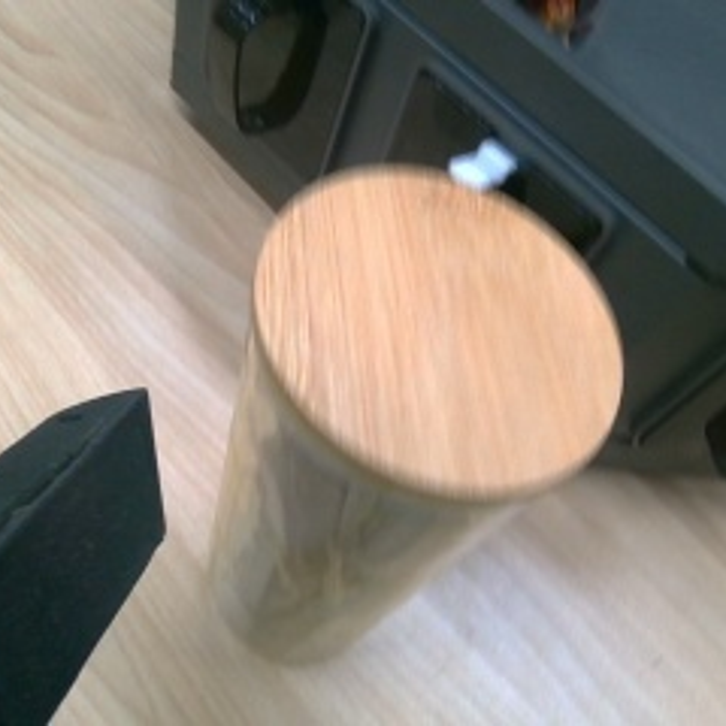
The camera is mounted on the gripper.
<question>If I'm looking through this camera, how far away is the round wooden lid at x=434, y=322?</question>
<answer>Close to 11.7 cm.</answer>
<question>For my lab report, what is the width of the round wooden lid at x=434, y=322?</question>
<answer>Best guess: 6.7 cm.</answer>
